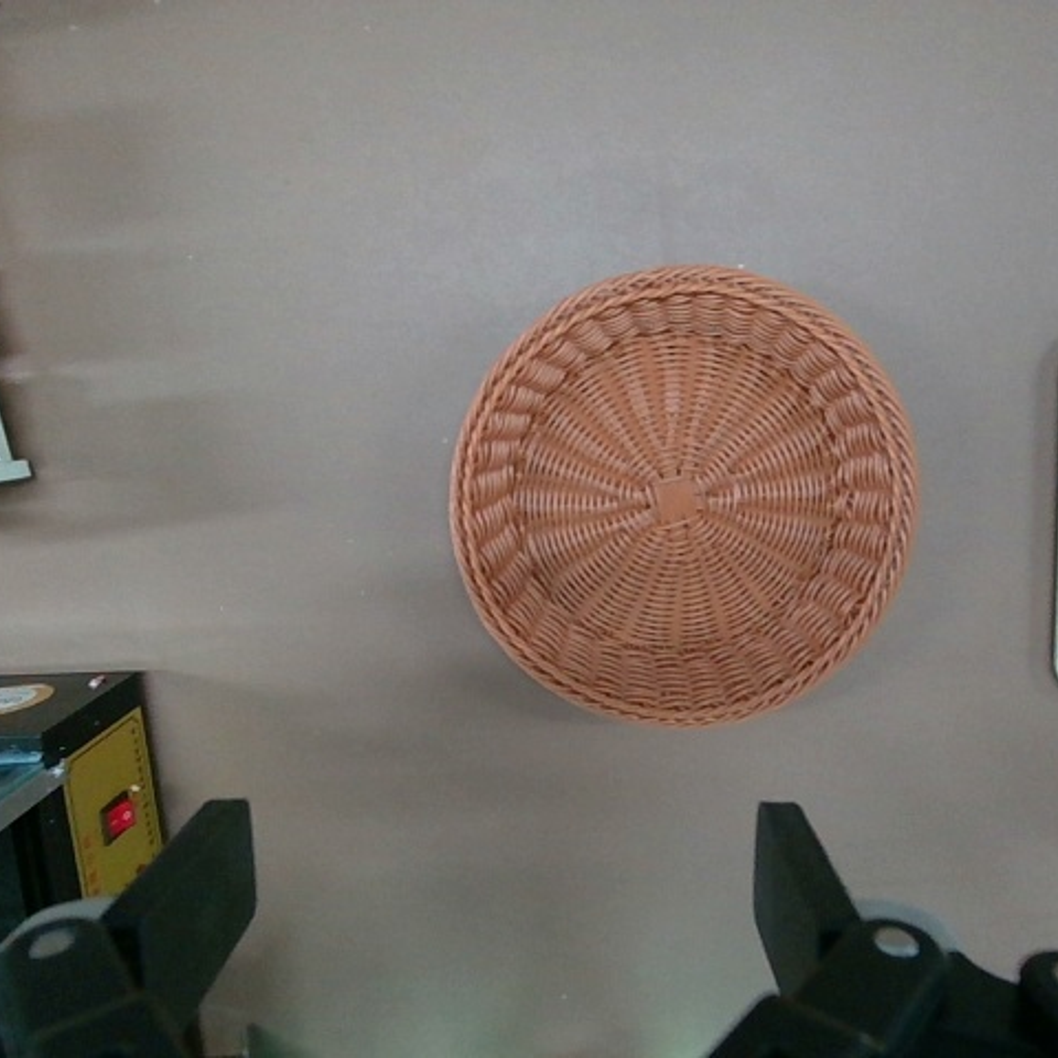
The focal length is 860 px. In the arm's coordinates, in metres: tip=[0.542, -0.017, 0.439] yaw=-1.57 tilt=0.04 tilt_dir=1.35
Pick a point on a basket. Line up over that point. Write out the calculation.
Basket: at (684, 474)
Where the gripper would land: (579, 519)
Gap right in the image ≈ 0.070 m
Gap up in the image ≈ 0.031 m
Image right, in the arm's axes = (cos(yaw), sin(yaw)) = (cos(-1.57), sin(-1.57)) = (0.001, -1.000)
Image up, in the arm's axes = (-sin(yaw), cos(yaw)) = (1.000, 0.001)
Move = gap right · image right + gap up · image up = 0.070 · (0.001, -1.000) + 0.031 · (1.000, 0.001) = (0.031, -0.070) m
New position = tip + move = (0.542, -0.017) + (0.031, -0.070) = (0.573, -0.087) m
Distance to move = √(0.031² + (-0.070)²) = 0.077 m
Lined up before the move (within 0.02 m)? 0.077 ≥ 0.02, so no
